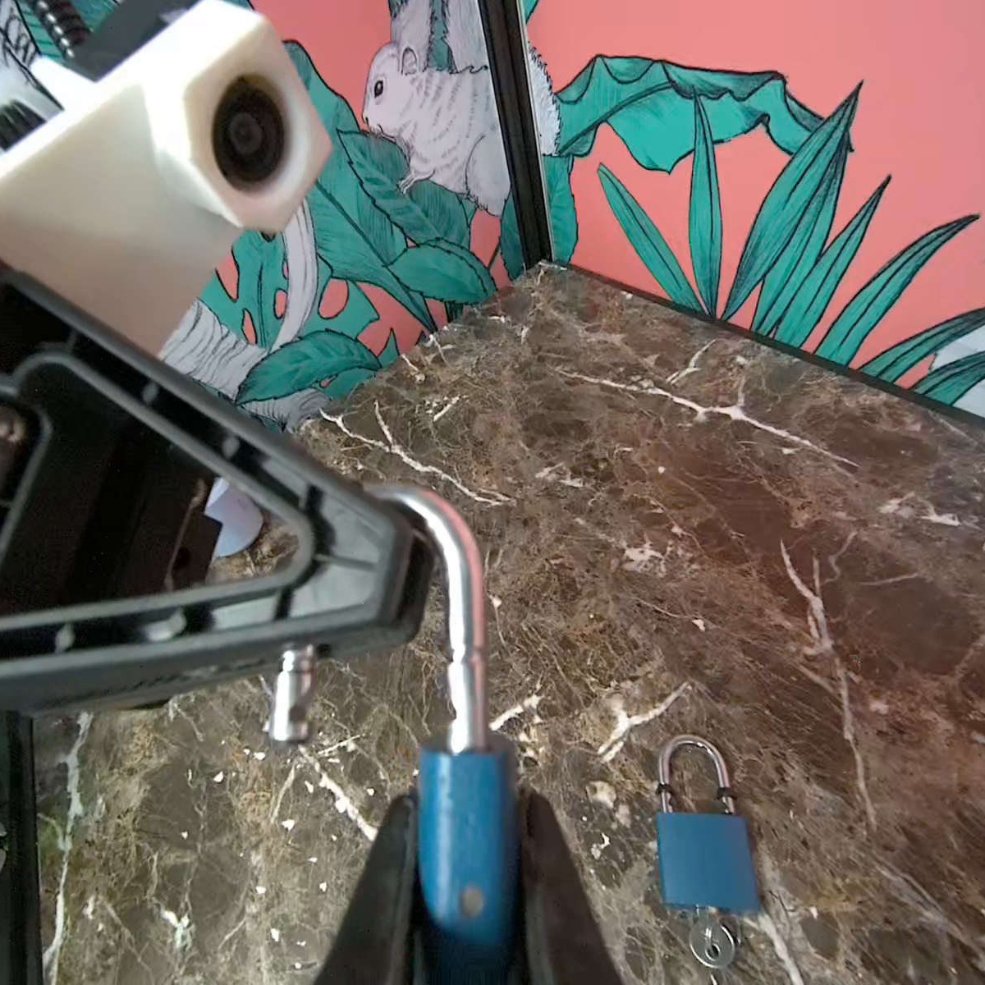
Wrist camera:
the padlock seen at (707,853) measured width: 0.044 m
